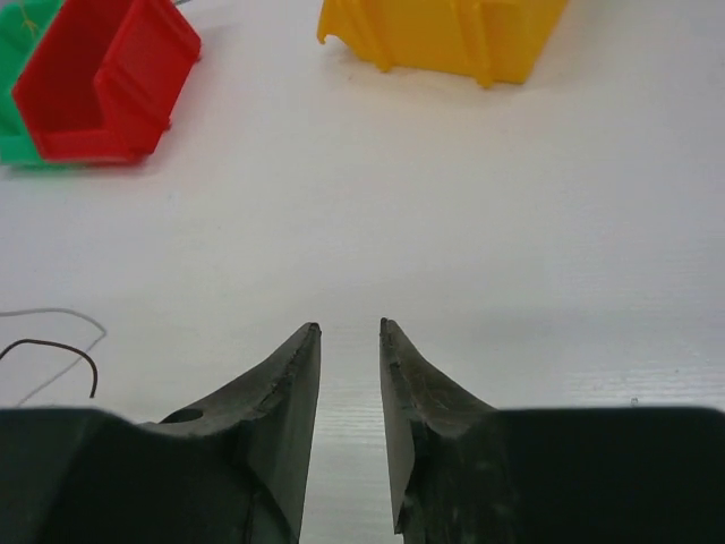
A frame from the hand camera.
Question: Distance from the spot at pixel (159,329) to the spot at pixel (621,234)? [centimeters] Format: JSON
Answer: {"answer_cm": 31.8}

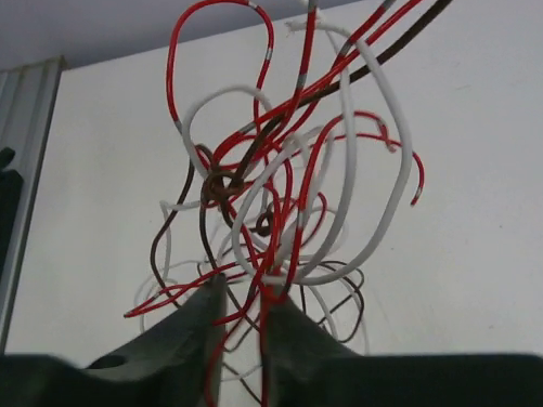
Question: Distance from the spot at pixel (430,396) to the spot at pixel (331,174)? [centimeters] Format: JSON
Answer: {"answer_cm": 32.0}

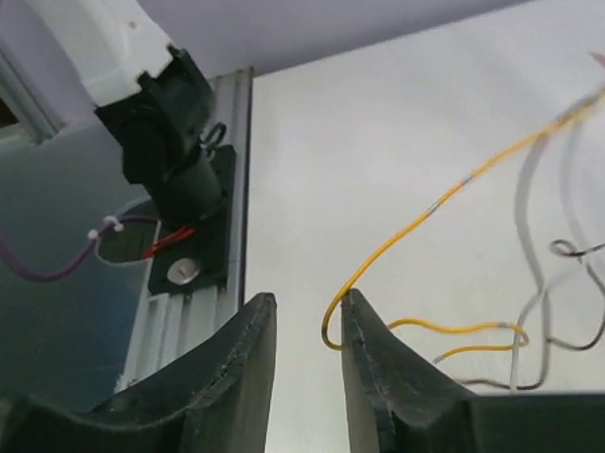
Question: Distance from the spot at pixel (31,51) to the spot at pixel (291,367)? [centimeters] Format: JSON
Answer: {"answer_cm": 54.9}

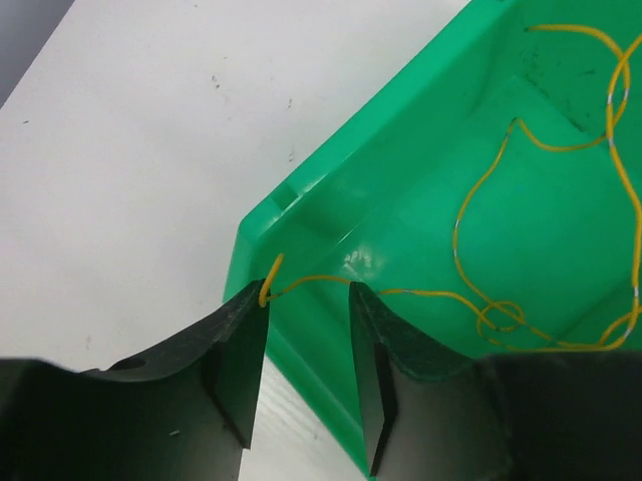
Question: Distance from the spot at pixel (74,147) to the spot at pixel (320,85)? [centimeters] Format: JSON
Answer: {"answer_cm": 15.5}

